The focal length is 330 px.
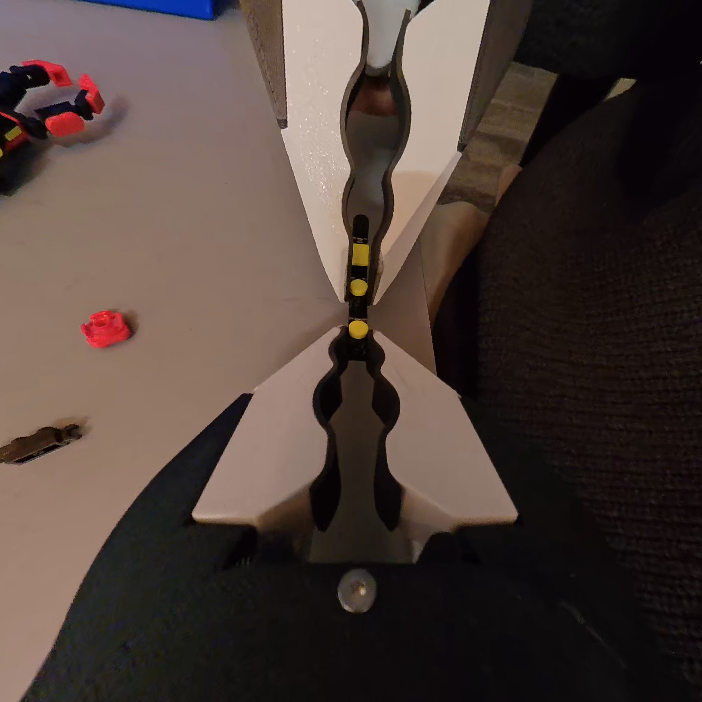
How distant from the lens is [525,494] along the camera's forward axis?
0.066 meters

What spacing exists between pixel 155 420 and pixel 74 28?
259mm

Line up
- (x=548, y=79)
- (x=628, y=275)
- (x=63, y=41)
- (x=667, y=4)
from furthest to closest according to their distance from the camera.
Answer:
(x=548, y=79) > (x=63, y=41) > (x=667, y=4) > (x=628, y=275)

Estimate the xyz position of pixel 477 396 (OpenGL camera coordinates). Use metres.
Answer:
(0.061, -0.023, -0.155)

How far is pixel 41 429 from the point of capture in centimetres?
12.9

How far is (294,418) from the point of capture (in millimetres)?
88

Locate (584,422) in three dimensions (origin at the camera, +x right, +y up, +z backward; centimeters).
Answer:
(9.9, -3.1, -13.4)

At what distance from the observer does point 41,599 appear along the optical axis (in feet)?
0.377

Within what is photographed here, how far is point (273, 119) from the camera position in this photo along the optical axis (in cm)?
22.8

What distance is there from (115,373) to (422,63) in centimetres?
16.8

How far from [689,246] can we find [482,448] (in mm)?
141

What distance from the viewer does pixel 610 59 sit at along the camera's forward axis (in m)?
0.219

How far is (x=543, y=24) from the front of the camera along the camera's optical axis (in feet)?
0.700

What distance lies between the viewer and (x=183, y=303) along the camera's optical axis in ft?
0.547

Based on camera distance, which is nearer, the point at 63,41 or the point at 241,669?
the point at 241,669

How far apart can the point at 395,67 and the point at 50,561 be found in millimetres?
209

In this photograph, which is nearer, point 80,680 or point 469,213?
point 80,680

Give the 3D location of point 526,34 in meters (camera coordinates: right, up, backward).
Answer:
(0.115, 0.204, -0.220)

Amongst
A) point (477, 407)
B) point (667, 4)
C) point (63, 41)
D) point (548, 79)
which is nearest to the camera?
point (477, 407)

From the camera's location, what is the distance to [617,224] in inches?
6.49

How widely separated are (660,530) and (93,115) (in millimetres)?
336

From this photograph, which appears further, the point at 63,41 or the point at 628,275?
the point at 63,41

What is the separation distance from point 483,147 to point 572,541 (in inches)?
68.53
